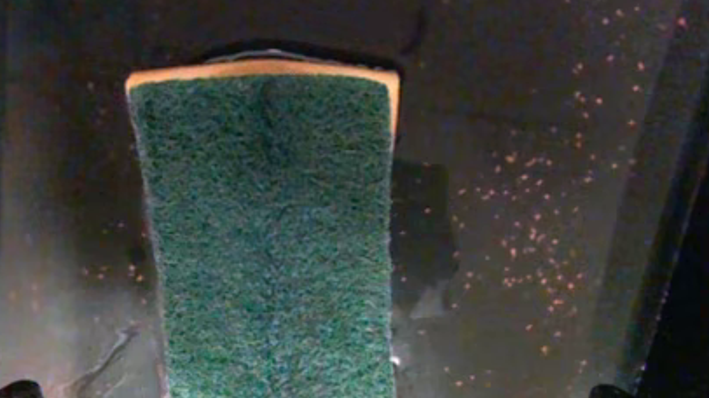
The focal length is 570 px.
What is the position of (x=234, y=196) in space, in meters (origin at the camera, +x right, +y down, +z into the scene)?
(-0.022, 0.000, 0.102)

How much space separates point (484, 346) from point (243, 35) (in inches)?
3.87

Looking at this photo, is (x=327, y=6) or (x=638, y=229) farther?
(x=638, y=229)

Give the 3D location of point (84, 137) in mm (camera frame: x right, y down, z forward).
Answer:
(-63, -14, 127)

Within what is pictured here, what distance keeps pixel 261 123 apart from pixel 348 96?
0.016 m

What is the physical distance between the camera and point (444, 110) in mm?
136

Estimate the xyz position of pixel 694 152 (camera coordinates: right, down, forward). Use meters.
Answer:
(0.083, -0.011, 0.145)

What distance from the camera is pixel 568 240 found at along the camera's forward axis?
146 millimetres

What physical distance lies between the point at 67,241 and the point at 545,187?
11.7 cm

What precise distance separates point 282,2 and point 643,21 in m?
0.084

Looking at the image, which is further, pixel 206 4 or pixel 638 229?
pixel 638 229

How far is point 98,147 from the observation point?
128mm

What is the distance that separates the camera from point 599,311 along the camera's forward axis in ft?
0.497

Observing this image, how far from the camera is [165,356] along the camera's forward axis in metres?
0.108

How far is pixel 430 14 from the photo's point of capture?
131mm

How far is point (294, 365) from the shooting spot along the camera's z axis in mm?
111

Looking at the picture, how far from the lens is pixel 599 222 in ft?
0.480

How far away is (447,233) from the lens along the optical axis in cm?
14.2

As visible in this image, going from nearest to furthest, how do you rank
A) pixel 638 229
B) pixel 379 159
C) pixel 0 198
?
pixel 379 159 < pixel 0 198 < pixel 638 229

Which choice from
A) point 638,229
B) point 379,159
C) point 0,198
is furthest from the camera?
point 638,229

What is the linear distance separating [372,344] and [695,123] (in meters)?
0.097

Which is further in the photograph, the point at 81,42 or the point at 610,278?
the point at 610,278
